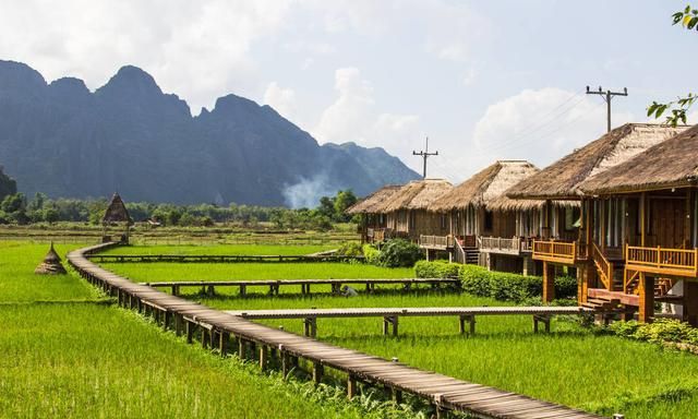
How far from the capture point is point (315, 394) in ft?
38.4

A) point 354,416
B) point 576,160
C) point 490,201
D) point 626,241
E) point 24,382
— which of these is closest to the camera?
point 354,416

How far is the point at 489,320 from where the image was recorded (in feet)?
72.6

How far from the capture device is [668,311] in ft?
72.9

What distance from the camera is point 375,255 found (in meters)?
46.1

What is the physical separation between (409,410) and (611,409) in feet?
8.68

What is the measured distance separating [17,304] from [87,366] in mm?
10167

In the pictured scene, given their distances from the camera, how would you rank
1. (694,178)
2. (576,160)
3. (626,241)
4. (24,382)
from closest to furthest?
1. (24,382)
2. (694,178)
3. (626,241)
4. (576,160)

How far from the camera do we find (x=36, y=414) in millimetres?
10578

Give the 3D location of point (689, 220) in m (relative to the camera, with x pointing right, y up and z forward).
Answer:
(7.48, -0.25, 18.58)

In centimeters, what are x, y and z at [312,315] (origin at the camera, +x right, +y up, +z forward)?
(-79, -230, 1831)

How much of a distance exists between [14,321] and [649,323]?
47.9 feet

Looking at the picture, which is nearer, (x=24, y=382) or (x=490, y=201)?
(x=24, y=382)

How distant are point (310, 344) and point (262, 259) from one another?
34.4 meters

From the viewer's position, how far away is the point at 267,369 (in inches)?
551

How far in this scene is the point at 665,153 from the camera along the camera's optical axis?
65.3 ft

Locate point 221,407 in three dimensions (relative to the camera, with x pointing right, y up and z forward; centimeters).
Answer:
(-163, -254, 1085)

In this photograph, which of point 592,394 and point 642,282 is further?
point 642,282

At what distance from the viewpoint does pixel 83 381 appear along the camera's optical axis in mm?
12672

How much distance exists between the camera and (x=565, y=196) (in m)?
24.2

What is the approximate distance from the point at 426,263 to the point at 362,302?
28.9 ft

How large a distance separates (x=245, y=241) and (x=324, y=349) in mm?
62014

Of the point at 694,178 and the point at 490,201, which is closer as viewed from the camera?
the point at 694,178
